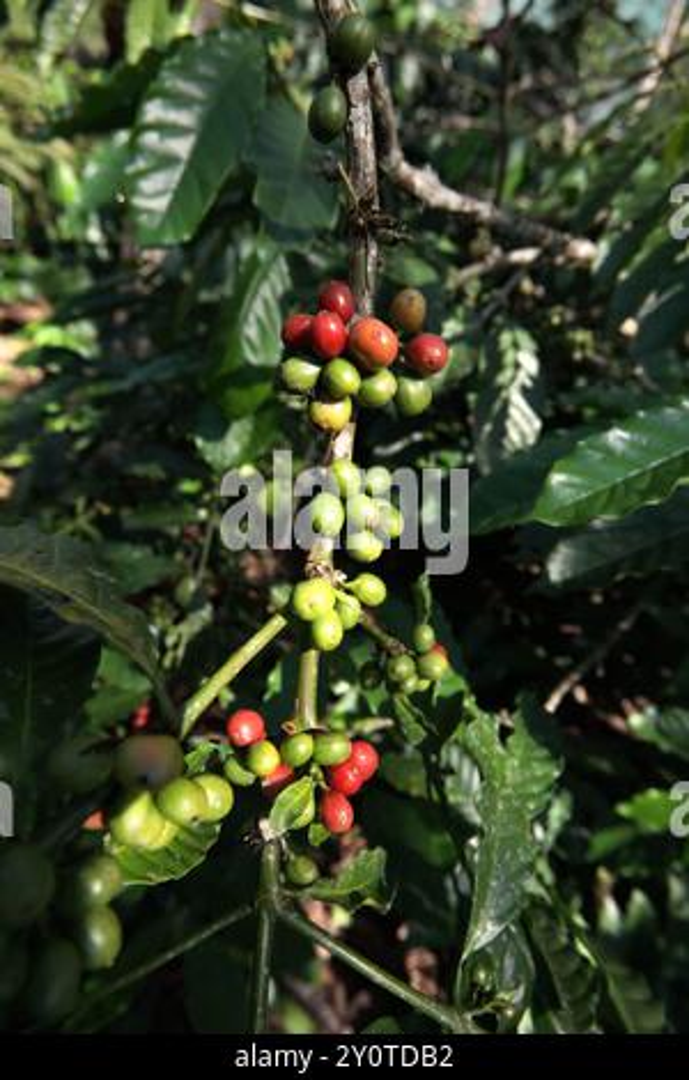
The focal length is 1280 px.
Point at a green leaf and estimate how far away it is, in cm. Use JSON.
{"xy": [508, 816], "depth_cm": 52.3}
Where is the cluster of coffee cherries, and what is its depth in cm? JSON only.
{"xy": [361, 357], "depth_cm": 43.2}
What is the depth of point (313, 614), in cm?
41.2
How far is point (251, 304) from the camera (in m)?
0.679
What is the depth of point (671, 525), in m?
0.624
